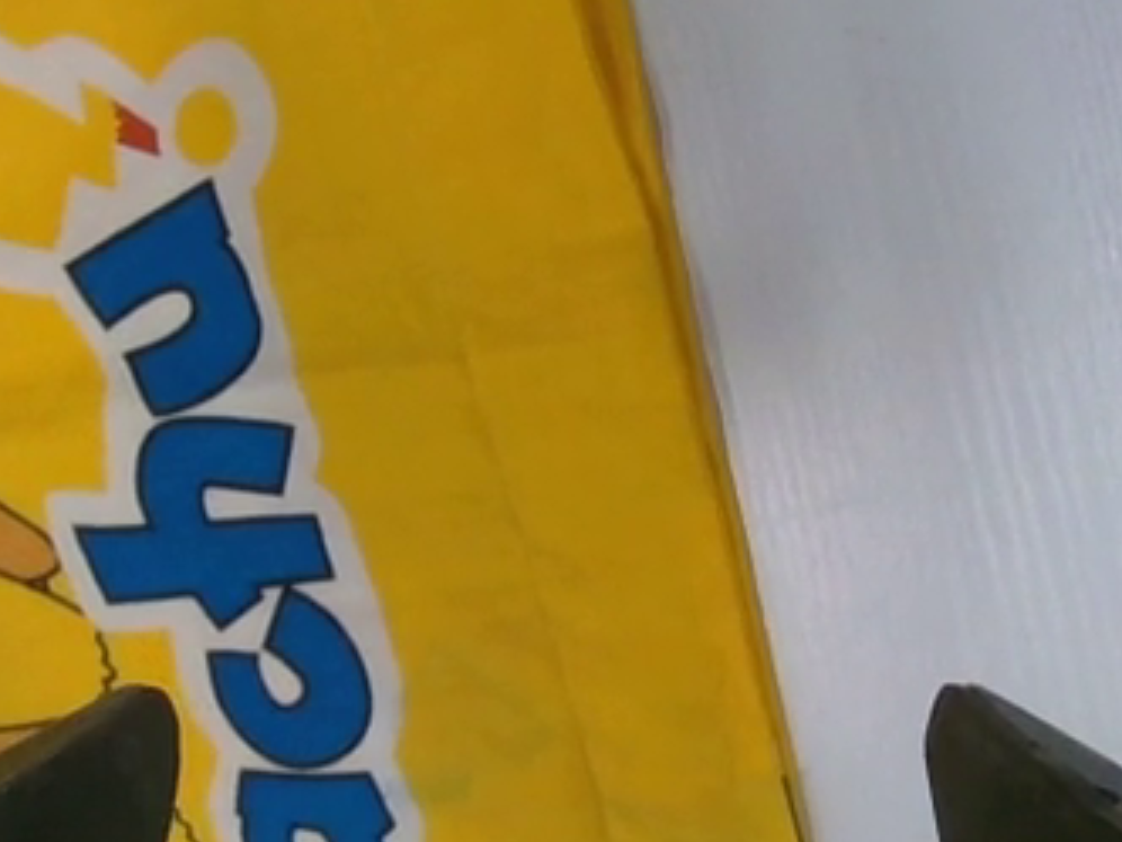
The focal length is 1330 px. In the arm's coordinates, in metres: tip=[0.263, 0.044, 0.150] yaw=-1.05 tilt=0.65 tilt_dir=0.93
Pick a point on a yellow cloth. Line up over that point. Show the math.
Yellow cloth: at (82, 180)
Spot straight below the gripper: (749, 443)
Offset right in the picture ≈ -0.154 m
Offset up in the picture ≈ 0.051 m
Picture right, in the arm's axes = (cos(yaw), sin(yaw)) = (cos(-1.05), sin(-1.05)) = (0.498, -0.867)
Picture up, in the arm's axes = (-sin(yaw), cos(yaw)) = (0.867, 0.498)
Move = offset right × picture right + offset up × picture up = -0.154 × (0.498, -0.867) + 0.051 × (0.867, 0.498) = (-0.032, 0.159) m
New position = tip + move = (0.263, 0.044) + (-0.032, 0.159) = (0.231, 0.203) m
Length of the move = √((-0.032)² + 0.159²) = 0.162 m
Lined up to begin with (within 0.02 m)? 0.162 ≥ 0.02, so no
